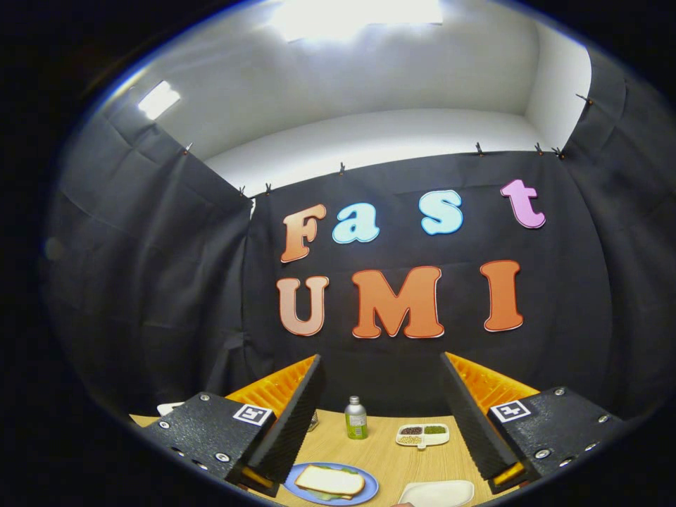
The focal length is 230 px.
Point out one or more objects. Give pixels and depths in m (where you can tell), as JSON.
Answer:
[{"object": "white tray", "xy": [437, 493]}, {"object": "white divided dish", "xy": [424, 435]}, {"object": "wooden table", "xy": [383, 454]}, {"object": "green label", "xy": [355, 418], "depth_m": 0.501}, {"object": "blue plate", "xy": [363, 496]}]

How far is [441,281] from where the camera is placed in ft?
2.684

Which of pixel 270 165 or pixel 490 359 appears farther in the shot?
pixel 270 165

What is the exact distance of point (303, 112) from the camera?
1.989 m

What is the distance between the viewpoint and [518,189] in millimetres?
782

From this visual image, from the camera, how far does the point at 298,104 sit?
6.180 ft

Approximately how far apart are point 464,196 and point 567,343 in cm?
87.2

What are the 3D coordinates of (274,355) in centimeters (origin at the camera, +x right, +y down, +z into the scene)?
(-37.5, 62.5, 112.5)

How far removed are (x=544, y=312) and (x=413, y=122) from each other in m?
2.063

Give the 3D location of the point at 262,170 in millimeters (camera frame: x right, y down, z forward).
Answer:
(-755, -896, 2008)

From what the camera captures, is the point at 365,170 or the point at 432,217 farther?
the point at 365,170

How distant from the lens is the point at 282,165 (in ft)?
6.399

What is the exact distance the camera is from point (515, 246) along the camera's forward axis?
71.8 centimetres

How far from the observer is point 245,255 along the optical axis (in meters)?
1.414

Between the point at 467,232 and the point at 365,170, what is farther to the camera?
the point at 365,170

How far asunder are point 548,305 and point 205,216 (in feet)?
5.912

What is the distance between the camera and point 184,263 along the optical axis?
1.051m

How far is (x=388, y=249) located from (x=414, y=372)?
59.6 centimetres
